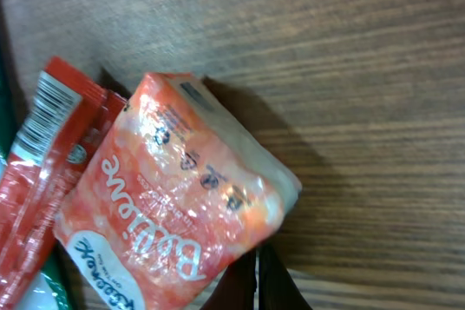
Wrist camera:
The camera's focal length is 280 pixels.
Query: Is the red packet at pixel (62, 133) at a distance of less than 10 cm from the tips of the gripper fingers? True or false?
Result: true
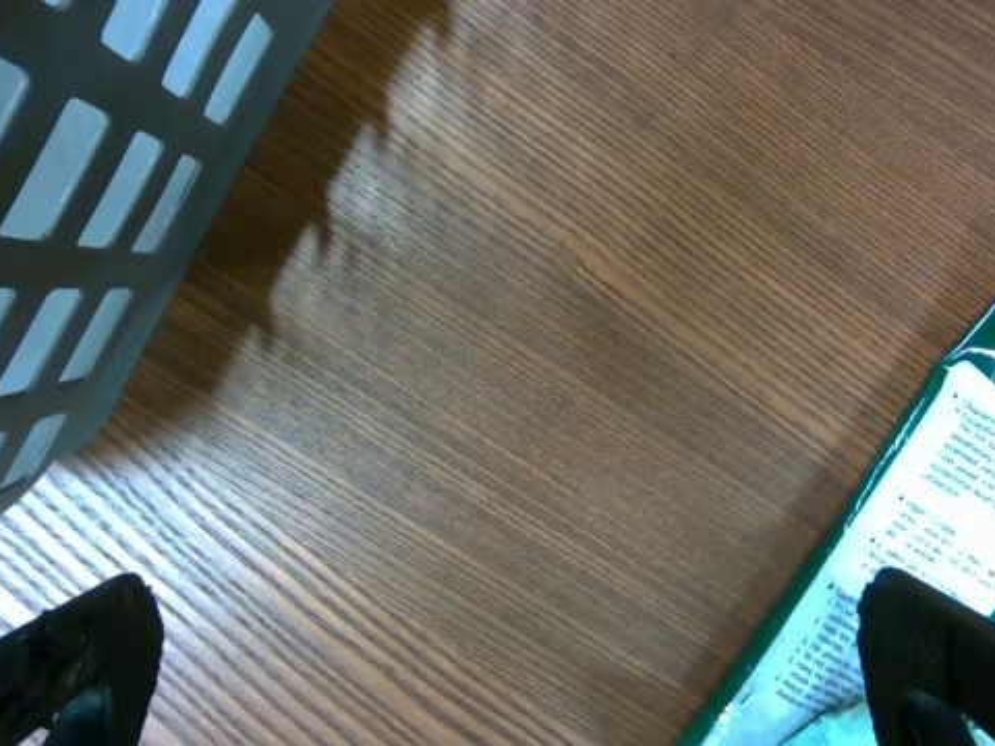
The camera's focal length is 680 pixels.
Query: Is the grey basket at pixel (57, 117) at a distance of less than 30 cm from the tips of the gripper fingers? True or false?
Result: true
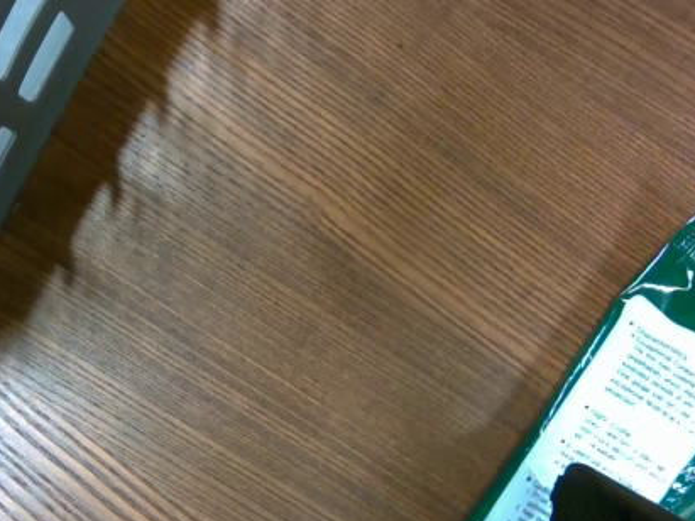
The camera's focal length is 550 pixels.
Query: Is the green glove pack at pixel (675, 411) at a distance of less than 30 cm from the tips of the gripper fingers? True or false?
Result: true
